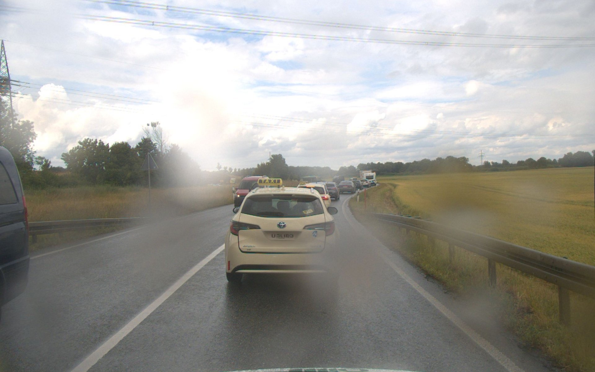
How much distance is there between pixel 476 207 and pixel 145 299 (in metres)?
32.9

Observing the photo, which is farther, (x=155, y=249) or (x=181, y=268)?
(x=155, y=249)

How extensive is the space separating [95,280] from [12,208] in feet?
10.3

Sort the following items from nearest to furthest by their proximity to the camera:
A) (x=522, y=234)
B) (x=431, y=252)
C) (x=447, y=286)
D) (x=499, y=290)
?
(x=499, y=290) → (x=447, y=286) → (x=431, y=252) → (x=522, y=234)

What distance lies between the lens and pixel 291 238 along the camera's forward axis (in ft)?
22.4

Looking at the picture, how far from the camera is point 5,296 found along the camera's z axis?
4.81 metres

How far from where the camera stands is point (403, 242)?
1197 centimetres

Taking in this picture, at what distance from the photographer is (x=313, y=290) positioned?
7.03 m

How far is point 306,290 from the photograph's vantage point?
6.85m

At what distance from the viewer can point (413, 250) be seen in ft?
34.7

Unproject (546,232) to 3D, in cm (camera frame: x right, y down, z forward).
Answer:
(1004, 194, 2059)

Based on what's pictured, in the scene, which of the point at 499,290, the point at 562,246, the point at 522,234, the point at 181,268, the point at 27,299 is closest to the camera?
the point at 27,299

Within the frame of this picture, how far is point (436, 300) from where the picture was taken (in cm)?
677

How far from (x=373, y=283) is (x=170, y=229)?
1010 cm

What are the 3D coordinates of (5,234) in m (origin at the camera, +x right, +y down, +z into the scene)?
(-2.83, 0.47, 4.76)

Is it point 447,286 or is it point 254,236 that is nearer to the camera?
point 254,236

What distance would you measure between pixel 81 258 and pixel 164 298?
436 centimetres

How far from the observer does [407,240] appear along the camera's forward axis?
11.9m

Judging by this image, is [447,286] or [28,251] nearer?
[28,251]

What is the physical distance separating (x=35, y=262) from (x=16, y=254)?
0.46 metres

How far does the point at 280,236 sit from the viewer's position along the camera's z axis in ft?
22.5

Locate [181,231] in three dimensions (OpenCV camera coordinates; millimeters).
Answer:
(-3810, 1449, 15798)

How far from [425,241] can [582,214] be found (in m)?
20.5
